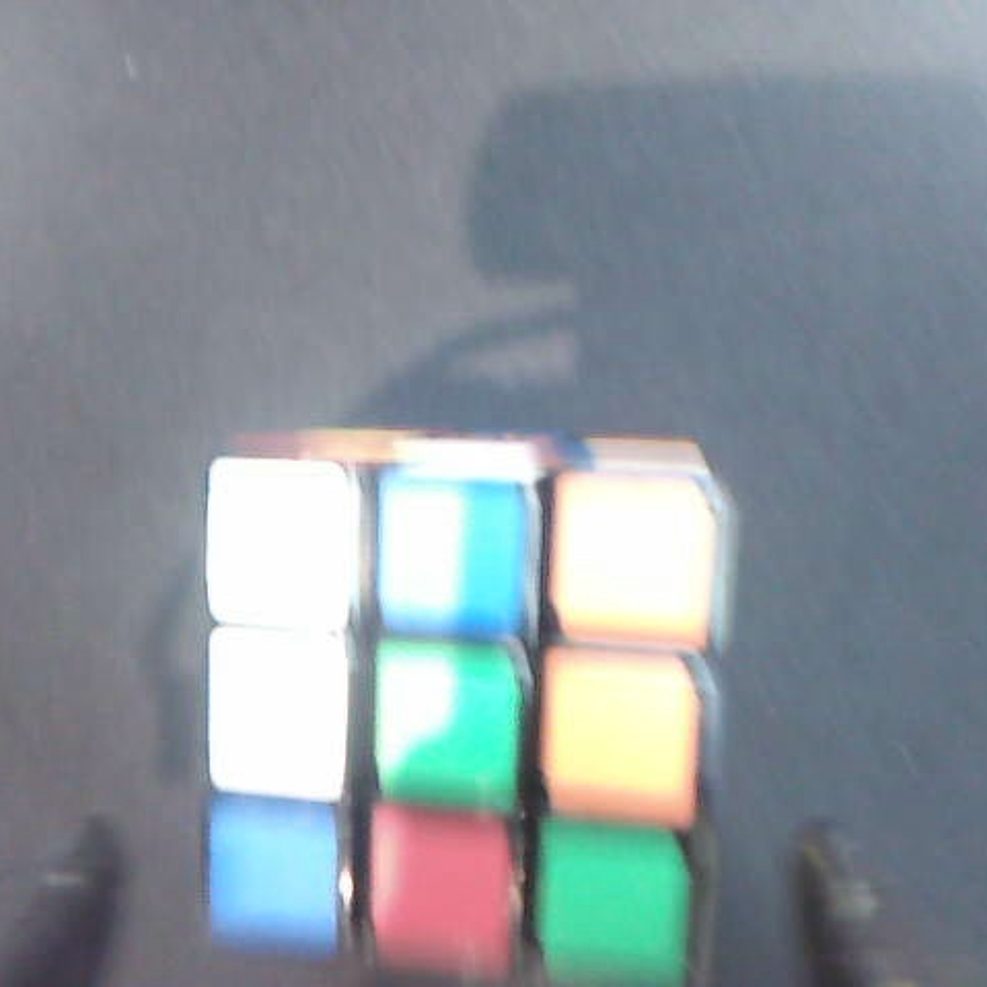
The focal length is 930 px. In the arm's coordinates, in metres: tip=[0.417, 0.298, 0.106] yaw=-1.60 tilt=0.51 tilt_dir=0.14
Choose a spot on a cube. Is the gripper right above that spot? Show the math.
Cube: pixel (278, 683)
Where the gripper would land: (481, 818)
Gap right in the picture ≈ -0.023 m
Gap up in the picture ≈ 0.013 m
Picture right, in the arm's axes = (cos(yaw), sin(yaw)) = (cos(-1.60), sin(-1.60)) = (-0.029, -1.000)
Picture up, in the arm's axes = (-sin(yaw), cos(yaw)) = (1.000, -0.029)
Move = gap right × picture right + gap up × picture up = -0.023 × (-0.029, -1.000) + 0.013 × (1.000, -0.029) = (0.014, 0.023) m
Target = tip + move = (0.417, 0.298) + (0.014, 0.023) = (0.431, 0.321) m
Length of the move = √(0.014² + 0.023²) = 0.027 m
Lined up (within 0.02 m)? 0.027 ≥ 0.02, so no
